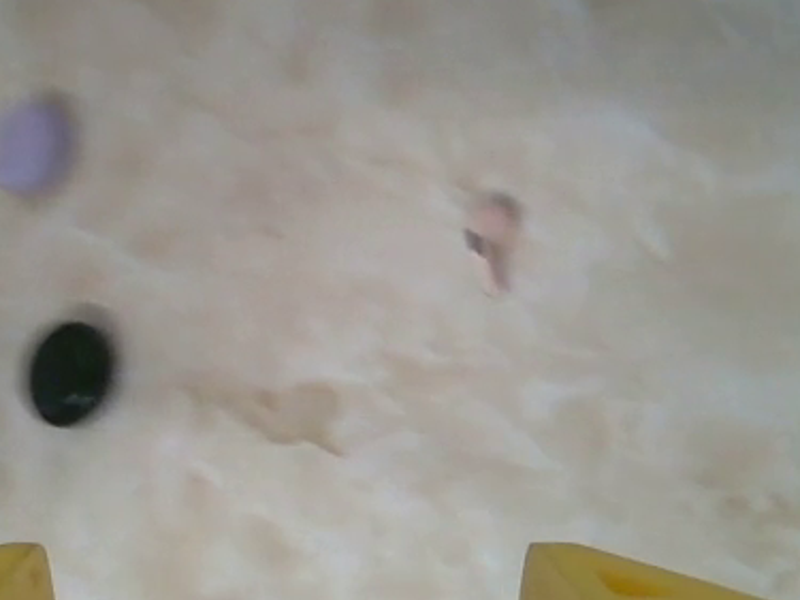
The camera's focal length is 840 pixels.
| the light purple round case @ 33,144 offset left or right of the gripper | Left: 4.9 in. |
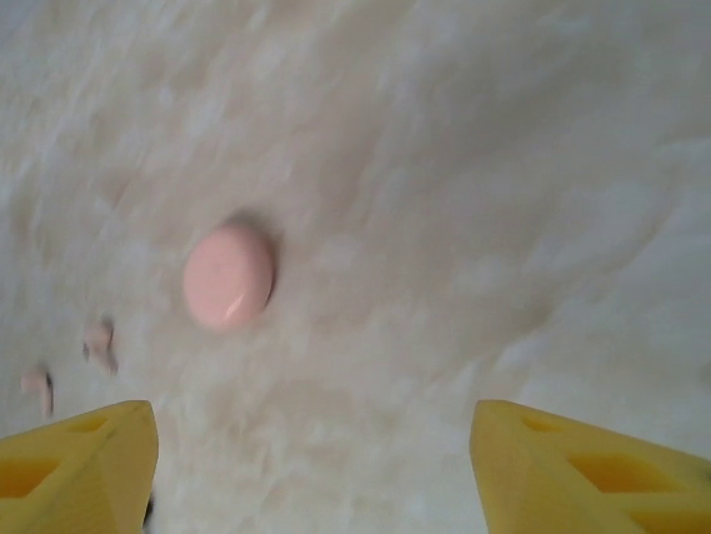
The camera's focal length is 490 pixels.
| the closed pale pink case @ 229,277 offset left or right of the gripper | Left: 1.5 in. |
